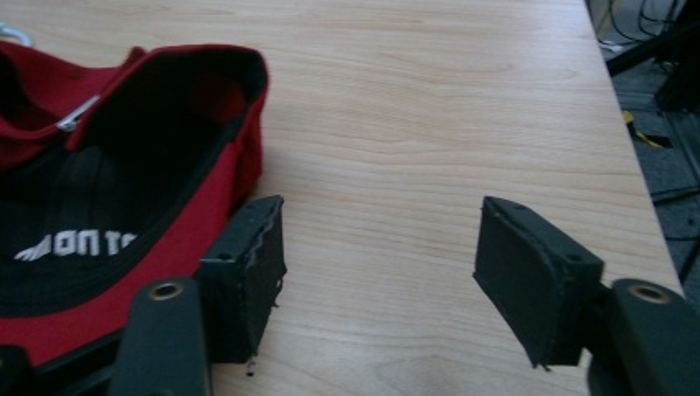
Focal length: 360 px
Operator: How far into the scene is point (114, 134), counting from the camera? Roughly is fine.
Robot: That's 18 centimeters.
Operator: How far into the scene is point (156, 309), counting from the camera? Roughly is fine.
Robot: That's 6 centimeters.
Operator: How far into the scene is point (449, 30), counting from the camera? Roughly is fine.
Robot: That's 29 centimeters.
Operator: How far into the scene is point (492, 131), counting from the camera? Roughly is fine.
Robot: That's 22 centimeters.
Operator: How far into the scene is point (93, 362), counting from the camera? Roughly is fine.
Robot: That's 6 centimeters.
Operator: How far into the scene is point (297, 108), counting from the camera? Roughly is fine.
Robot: That's 24 centimeters.
